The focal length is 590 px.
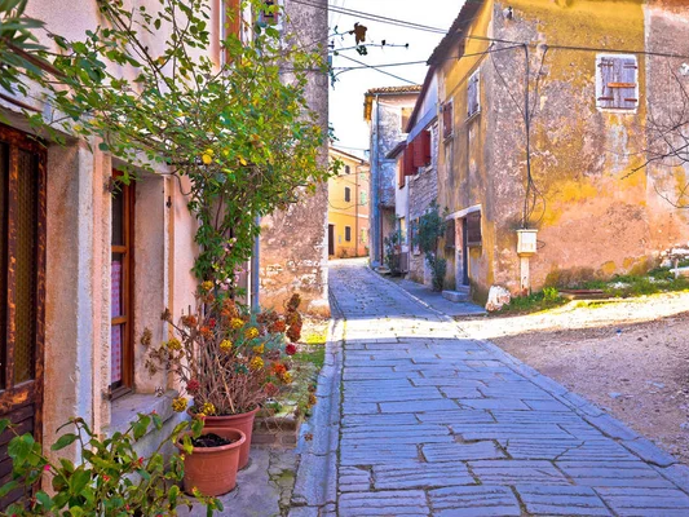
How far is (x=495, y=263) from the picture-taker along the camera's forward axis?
39.7ft

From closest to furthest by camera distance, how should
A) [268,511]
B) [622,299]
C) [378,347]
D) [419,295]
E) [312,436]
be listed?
[268,511] → [312,436] → [378,347] → [622,299] → [419,295]

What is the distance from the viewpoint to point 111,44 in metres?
2.60

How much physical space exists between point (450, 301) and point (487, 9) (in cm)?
660

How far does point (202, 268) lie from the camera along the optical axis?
4.71 m

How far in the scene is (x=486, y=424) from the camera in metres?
4.90

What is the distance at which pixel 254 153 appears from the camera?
327cm

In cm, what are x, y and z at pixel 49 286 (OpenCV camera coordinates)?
(-137, 13, 277)

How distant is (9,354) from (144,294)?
1.46 metres

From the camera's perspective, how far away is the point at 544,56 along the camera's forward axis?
40.2 ft

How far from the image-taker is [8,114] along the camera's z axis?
7.45 feet

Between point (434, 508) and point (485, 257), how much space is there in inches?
380

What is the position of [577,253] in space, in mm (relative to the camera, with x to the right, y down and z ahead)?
(4930, -96, 12339)

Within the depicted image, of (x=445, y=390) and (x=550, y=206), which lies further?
(x=550, y=206)

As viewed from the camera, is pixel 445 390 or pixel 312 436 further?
pixel 445 390

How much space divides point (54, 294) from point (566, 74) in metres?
12.0

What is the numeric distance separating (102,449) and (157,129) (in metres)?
1.43

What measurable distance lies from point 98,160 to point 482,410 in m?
3.88

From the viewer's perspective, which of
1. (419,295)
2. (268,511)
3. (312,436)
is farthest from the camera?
(419,295)

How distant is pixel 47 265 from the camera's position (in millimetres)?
2774

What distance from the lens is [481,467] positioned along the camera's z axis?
3968 mm

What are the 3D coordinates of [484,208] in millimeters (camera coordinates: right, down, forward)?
(3059, -1090, 12809)
